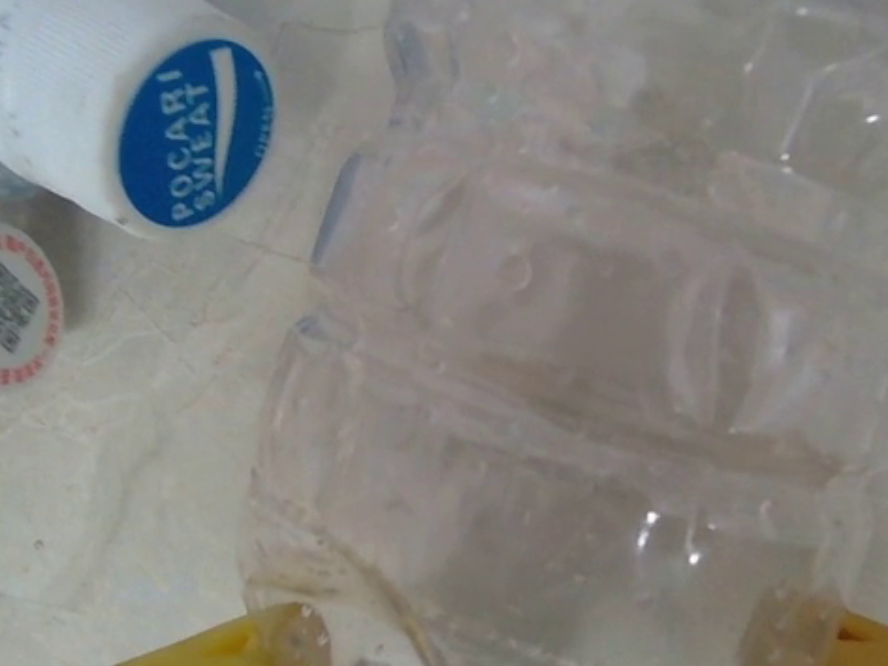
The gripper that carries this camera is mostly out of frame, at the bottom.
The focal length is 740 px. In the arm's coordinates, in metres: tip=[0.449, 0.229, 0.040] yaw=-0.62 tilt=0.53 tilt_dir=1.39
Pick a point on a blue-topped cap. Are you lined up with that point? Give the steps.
Blue-topped cap: pixel (166, 111)
Going straight down, the gripper lands at: (535, 646)
Gap right in the image ≈ -0.039 m
Gap up in the image ≈ 0.065 m
Image right, in the arm's axes = (cos(yaw), sin(yaw)) = (cos(-0.62), sin(-0.62)) = (0.814, -0.581)
Image up, in the arm's axes = (-sin(yaw), cos(yaw)) = (0.581, 0.814)
Move = gap right * image right + gap up * image up = -0.039 * (0.814, -0.581) + 0.065 * (0.581, 0.814) = (0.006, 0.076) m
Goal = tip + move = (0.449, 0.229) + (0.006, 0.076) = (0.455, 0.305) m
Length of the move = sqrt(0.006^2 + 0.076^2) = 0.076 m
Lined up (within 0.02 m)? 0.076 >= 0.02, so no
